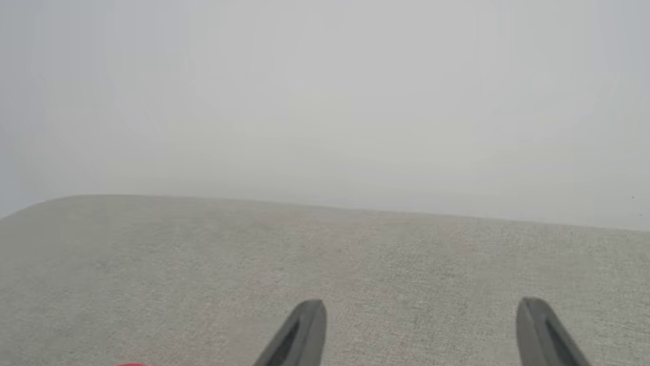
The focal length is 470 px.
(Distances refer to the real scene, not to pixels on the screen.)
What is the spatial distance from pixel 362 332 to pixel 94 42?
25.03 inches

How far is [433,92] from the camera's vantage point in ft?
1.893

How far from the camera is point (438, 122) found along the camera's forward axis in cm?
59.1

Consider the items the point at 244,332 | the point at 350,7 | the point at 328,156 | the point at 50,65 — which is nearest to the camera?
the point at 244,332

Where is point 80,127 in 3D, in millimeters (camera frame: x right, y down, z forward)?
(-400, -89, 876)

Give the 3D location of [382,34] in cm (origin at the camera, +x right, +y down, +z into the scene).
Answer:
(7.0, -17.3, 57.0)

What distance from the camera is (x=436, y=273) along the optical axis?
1.237ft

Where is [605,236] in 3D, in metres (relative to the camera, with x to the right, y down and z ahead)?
(0.247, 0.046, 0.380)

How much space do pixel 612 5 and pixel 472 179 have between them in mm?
254

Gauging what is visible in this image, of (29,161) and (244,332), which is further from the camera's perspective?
(29,161)

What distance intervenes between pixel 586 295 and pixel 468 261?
0.322 feet

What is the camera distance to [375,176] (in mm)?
668

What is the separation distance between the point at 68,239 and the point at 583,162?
0.605m

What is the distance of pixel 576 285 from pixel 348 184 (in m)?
0.403

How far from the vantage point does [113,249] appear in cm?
53.4

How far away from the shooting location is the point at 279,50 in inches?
25.20

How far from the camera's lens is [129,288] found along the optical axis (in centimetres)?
45.5

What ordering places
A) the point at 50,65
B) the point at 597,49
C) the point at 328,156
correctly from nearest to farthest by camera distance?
the point at 597,49 → the point at 328,156 → the point at 50,65

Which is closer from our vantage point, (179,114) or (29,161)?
(179,114)

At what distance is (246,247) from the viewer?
47.6cm

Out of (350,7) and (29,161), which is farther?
(29,161)

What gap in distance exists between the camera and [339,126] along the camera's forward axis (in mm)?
656

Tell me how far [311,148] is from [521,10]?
13.05 inches
